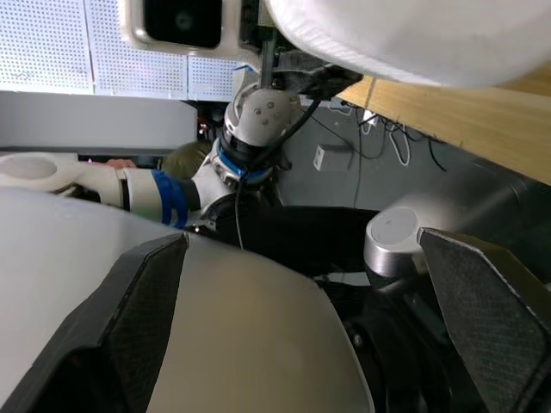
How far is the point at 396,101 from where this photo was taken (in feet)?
1.345

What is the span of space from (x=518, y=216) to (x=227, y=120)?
0.349m

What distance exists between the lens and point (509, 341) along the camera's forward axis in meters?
0.066

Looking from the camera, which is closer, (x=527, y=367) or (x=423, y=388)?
(x=527, y=367)

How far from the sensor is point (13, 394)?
0.179 feet

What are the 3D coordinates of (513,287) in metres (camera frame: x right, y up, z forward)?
(0.045, -0.015, 0.064)

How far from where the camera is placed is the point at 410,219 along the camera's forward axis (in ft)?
1.308

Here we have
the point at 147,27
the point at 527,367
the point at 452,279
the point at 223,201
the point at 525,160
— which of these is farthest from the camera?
the point at 223,201

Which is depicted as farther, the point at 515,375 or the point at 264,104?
the point at 264,104

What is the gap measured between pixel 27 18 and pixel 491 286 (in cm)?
174.4

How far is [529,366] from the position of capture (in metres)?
0.062

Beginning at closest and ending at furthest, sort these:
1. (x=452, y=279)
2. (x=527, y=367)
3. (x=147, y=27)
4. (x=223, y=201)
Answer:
(x=527, y=367) → (x=452, y=279) → (x=147, y=27) → (x=223, y=201)

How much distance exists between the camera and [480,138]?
0.967ft

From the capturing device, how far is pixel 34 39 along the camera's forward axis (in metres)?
1.308

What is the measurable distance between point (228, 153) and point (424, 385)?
26.5cm

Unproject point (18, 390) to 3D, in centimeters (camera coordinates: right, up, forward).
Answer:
(-4.3, -3.0, 5.5)

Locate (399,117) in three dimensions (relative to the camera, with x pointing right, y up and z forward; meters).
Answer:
(0.148, 0.112, 0.405)

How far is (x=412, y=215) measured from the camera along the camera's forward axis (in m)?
0.402

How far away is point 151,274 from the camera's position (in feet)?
0.250

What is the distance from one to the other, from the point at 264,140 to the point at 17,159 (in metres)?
0.212

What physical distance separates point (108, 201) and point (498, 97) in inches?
13.94

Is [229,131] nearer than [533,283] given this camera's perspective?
No

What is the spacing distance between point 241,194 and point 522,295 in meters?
0.314
